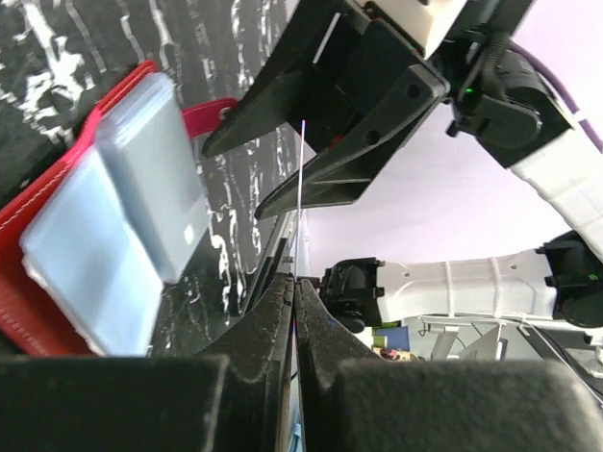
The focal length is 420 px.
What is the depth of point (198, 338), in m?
0.328
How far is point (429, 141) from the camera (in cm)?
70.2
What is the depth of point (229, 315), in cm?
40.3
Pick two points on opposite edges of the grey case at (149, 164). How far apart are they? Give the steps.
Actual size ~ 10.2 cm
Edge pixels: (129, 92), (181, 275)
Apparent size = sqrt((181 - 129)**2 + (275 - 92)**2) = 190 px
